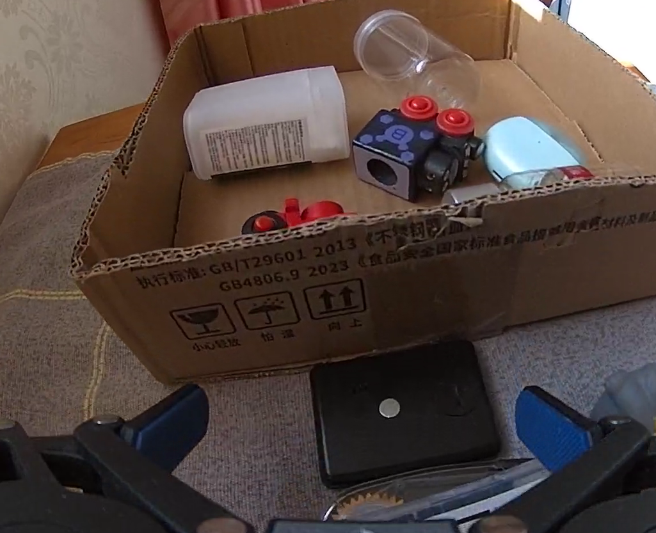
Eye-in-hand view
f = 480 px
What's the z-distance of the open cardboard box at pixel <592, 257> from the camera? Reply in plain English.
It's 16.1 cm away.
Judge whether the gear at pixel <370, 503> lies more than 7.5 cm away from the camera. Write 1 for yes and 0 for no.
1
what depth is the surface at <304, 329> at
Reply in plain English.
Close to 17.6 cm.
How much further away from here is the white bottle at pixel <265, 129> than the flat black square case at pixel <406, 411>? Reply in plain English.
The gap is 5.9 cm.
